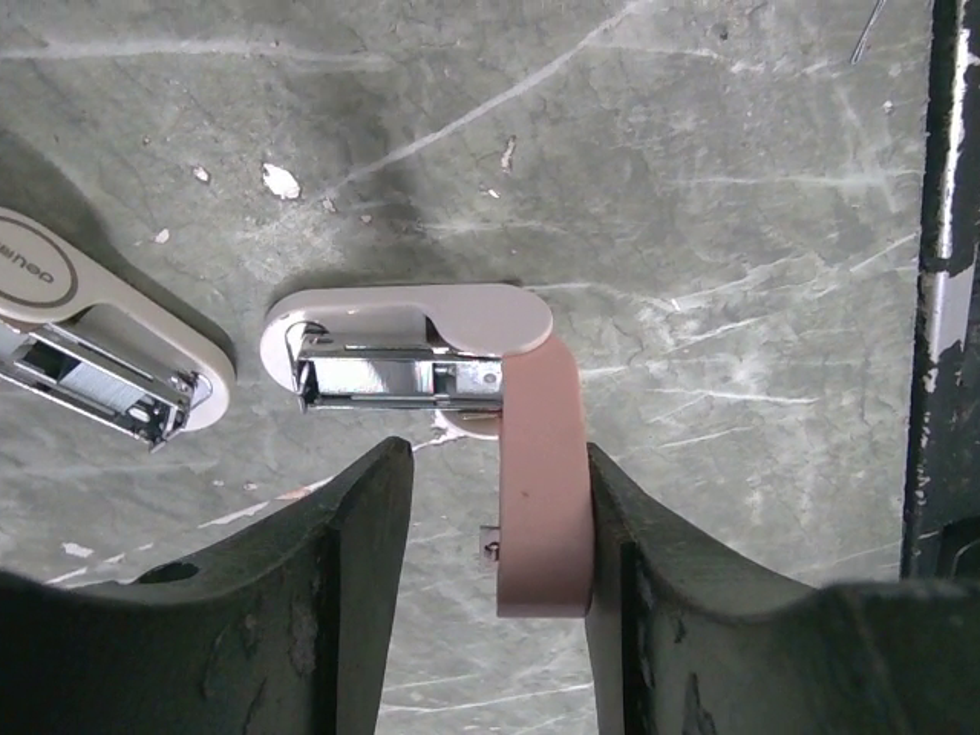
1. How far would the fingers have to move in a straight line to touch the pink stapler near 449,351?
The pink stapler near 449,351 is 24 mm away.
